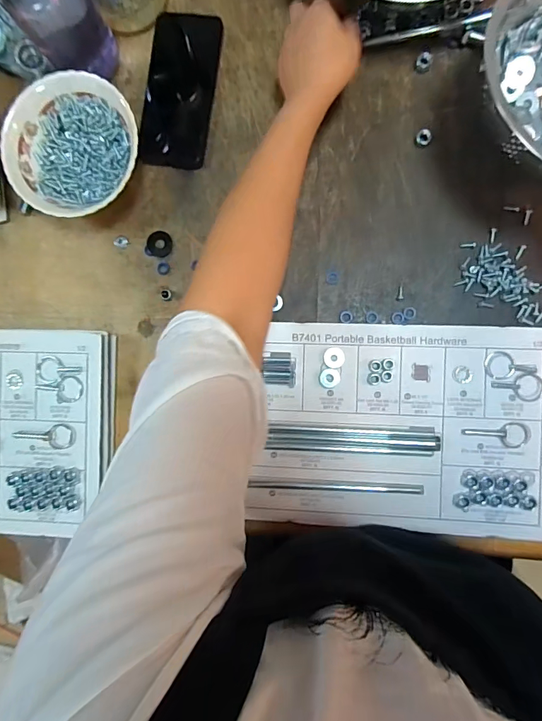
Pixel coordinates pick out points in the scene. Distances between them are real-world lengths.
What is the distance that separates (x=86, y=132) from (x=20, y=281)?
0.627ft

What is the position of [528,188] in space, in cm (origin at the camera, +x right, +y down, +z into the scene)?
(27.9, -18.6, 43.2)

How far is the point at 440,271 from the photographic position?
43.9 centimetres

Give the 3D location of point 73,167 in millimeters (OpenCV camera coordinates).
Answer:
(-226, -221, 459)

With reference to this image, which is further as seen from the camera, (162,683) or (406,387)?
(406,387)

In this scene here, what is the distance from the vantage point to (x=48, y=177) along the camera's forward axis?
0.451 meters

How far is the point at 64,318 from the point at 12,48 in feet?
1.013

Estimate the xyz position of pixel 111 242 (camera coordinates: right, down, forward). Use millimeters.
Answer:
(-189, -140, 476)

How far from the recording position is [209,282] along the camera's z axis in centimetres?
30.3

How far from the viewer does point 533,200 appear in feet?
1.409

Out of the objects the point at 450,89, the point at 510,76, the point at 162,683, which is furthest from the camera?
the point at 450,89

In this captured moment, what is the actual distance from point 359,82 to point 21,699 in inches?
22.16

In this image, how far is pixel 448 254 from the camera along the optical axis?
43.8 centimetres

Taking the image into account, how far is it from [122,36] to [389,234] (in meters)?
0.395

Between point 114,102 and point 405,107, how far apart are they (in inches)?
12.39

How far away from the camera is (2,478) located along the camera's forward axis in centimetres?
45.1

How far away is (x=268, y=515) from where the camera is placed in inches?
17.72

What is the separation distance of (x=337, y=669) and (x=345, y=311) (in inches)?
12.96

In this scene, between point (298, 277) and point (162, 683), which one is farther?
point (298, 277)

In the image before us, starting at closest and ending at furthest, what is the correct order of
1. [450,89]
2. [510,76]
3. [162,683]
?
[162,683] < [510,76] < [450,89]

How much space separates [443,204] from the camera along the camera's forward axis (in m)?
0.442

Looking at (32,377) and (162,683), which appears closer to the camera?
(162,683)

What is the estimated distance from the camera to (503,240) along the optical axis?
42.8 centimetres
